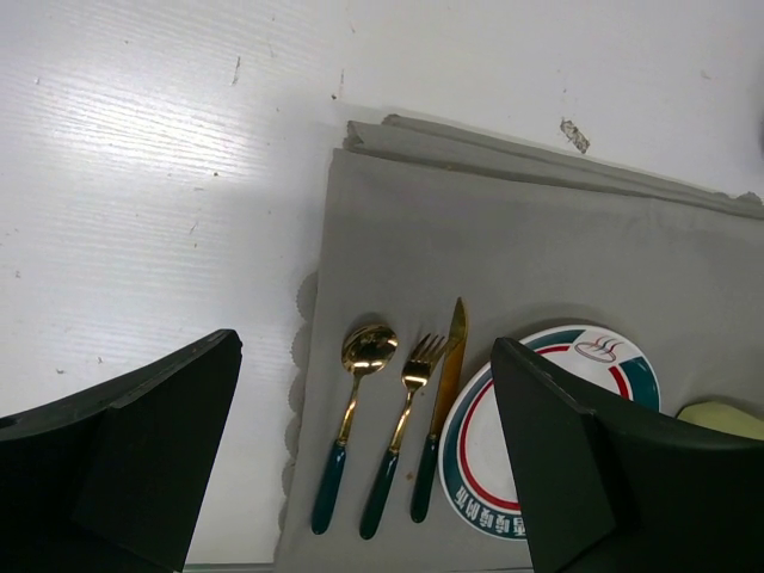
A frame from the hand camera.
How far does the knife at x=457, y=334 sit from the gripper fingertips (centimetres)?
roughly 22.1 cm
